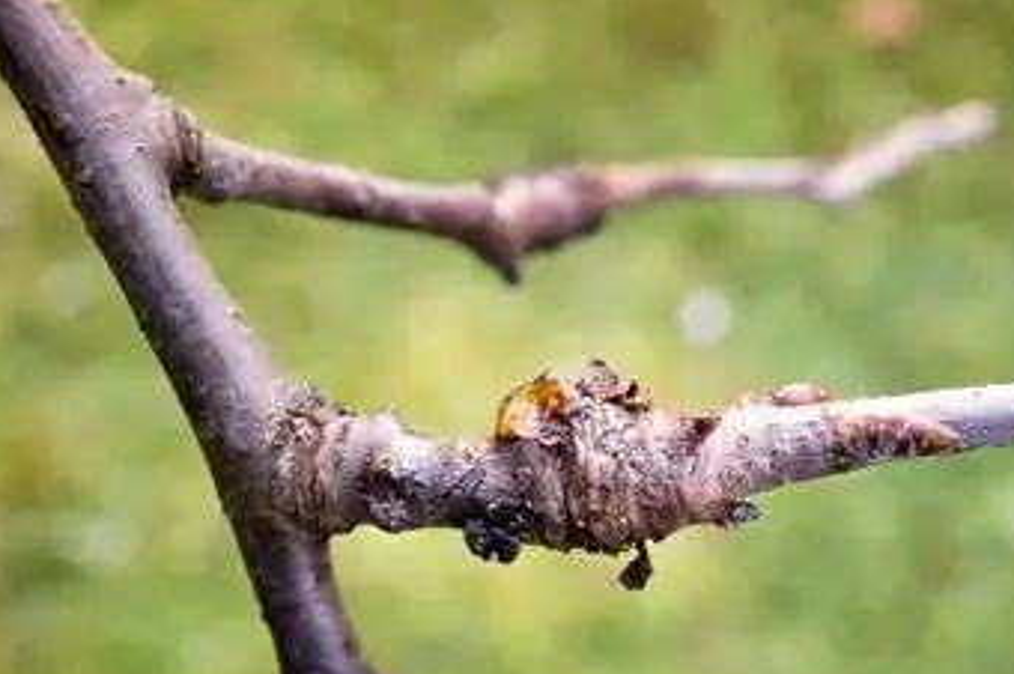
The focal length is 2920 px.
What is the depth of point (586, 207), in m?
0.32
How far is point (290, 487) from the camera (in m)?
0.23
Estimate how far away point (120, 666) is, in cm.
41.5
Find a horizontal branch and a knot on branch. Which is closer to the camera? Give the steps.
Horizontal branch: pixel (553, 192), depth ~ 31.6 cm
Knot on branch: pixel (594, 469), depth ~ 22.2 cm
Compare the depths: 22.2 < 31.6
Answer: knot on branch
